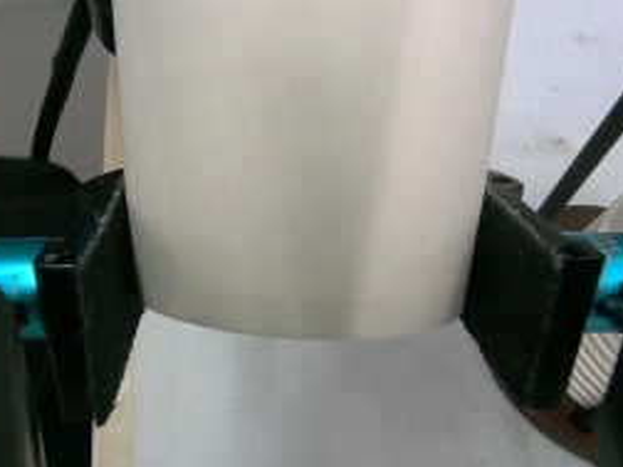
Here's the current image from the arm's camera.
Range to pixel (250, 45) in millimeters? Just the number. 67
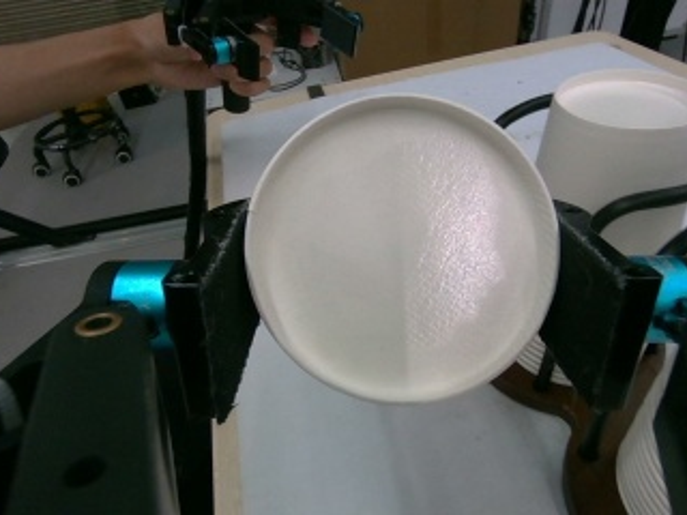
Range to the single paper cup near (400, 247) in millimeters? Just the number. 92
